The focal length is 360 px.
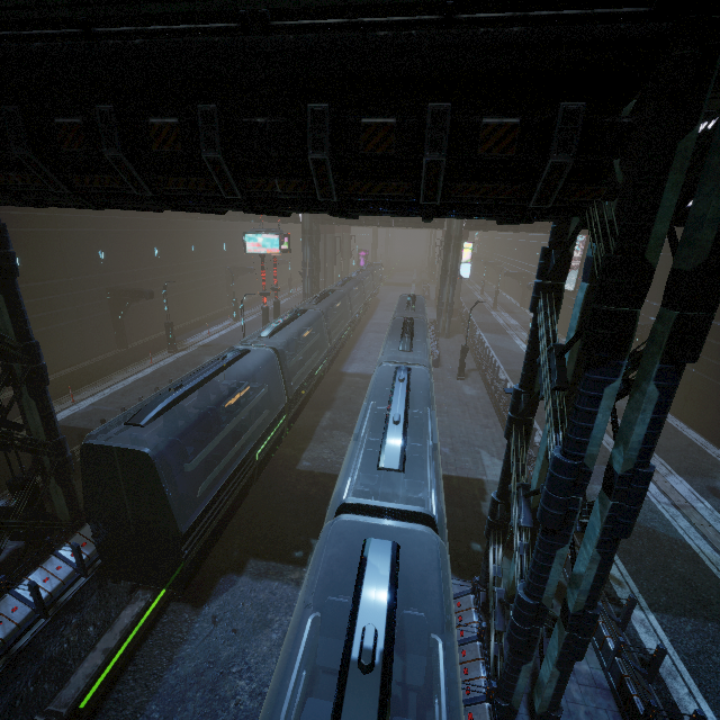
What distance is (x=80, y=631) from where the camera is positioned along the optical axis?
9805 mm

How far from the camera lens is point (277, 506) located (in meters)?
15.0

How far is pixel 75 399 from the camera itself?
20719 millimetres

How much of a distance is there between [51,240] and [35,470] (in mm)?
19177

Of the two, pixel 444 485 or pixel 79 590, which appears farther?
pixel 444 485

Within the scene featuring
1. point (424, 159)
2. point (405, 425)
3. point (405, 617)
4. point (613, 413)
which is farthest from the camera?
point (405, 425)

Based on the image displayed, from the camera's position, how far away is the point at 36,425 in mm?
10609

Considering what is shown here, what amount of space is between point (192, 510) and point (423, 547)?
26.3 ft

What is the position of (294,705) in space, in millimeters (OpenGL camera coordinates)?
(-1124, -5908, -6148)

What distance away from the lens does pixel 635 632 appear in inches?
380

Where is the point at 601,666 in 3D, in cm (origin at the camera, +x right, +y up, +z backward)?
(593, -754, -885)

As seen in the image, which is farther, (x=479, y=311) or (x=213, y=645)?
(x=479, y=311)

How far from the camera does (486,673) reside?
8.00m

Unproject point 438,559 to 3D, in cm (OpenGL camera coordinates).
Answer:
(145, -371, -670)

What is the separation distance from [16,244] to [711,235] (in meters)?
30.3

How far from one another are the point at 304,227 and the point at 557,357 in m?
31.7

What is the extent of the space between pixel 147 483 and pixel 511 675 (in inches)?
359

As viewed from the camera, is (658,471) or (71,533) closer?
(71,533)

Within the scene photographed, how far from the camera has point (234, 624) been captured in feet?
34.5

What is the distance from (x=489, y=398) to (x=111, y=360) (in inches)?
1065

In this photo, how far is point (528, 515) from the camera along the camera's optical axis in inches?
281

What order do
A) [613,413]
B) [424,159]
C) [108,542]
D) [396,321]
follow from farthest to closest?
[396,321] > [108,542] > [613,413] > [424,159]

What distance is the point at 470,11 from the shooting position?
12.6 ft
